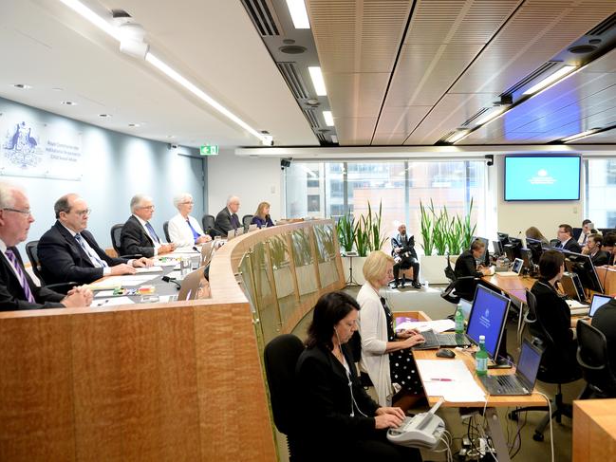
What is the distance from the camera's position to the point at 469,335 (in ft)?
11.5

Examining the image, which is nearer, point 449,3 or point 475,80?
point 449,3

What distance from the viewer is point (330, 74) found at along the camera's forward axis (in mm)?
5477

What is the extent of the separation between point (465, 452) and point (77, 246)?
3301mm

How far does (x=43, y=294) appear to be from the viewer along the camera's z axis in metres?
3.19

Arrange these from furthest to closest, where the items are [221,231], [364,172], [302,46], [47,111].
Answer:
[364,172] > [221,231] > [47,111] > [302,46]

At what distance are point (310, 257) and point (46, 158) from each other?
4.15 meters

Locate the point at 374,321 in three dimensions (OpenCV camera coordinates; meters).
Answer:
(0.44, 0.60, 3.51)

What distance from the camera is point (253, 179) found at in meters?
13.0

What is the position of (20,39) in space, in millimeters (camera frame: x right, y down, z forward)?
(-2216, -1477, 4041)

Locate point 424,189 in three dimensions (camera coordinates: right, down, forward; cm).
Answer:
(311, -111, 1399)

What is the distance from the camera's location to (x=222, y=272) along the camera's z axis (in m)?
2.30

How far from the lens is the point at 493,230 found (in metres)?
13.4

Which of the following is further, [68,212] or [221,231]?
[221,231]

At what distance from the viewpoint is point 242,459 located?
147cm

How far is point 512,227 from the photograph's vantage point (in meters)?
13.1

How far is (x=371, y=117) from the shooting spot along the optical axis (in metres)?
8.16

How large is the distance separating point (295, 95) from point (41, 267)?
381 cm

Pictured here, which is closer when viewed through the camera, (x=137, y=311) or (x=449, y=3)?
(x=137, y=311)

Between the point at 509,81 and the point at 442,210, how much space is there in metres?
8.18

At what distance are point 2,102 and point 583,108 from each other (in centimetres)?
777

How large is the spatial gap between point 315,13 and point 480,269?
514 centimetres

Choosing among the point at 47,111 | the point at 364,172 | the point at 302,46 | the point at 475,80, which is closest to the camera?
the point at 302,46
